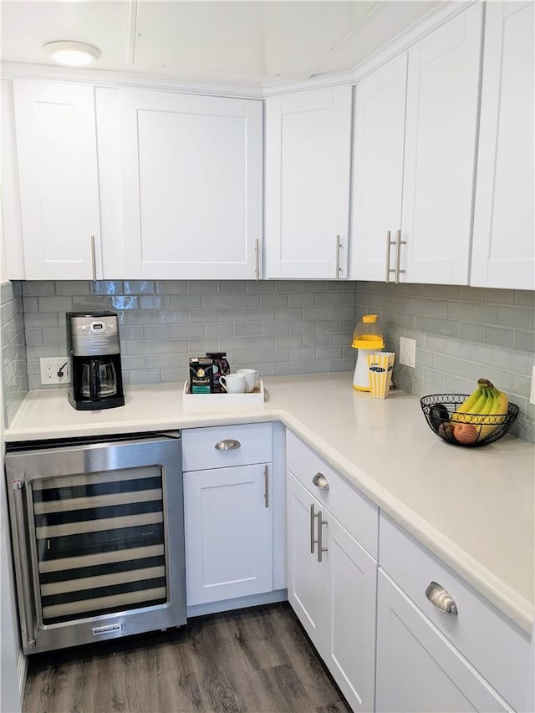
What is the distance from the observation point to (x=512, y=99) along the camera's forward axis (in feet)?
4.32

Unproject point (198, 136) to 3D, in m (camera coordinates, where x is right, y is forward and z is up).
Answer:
(-0.28, 2.16, 0.88)

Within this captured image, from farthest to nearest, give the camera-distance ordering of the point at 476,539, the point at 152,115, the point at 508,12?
the point at 152,115 → the point at 508,12 → the point at 476,539

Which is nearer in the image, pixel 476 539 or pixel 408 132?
pixel 476 539

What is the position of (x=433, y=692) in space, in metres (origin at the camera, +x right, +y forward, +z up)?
(0.36, 1.17, -0.73)

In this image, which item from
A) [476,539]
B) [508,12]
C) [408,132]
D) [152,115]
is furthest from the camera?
[152,115]

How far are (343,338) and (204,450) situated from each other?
3.47ft

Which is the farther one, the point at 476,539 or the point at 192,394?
the point at 192,394

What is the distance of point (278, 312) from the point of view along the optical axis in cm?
266

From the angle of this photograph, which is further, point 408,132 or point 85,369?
point 85,369

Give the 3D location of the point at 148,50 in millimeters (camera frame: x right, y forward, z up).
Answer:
(-404, 1830, 1039)

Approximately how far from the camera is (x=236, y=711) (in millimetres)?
1792

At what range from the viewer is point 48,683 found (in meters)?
1.92

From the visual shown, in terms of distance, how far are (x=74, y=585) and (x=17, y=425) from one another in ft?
2.08

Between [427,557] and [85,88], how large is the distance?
6.43 ft

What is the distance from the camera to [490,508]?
1.25m

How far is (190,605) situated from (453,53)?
83.8 inches

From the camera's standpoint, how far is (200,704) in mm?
1821

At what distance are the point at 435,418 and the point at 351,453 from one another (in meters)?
0.30

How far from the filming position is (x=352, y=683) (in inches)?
63.0

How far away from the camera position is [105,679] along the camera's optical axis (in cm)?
193

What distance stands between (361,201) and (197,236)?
67 centimetres

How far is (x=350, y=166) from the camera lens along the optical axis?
216cm
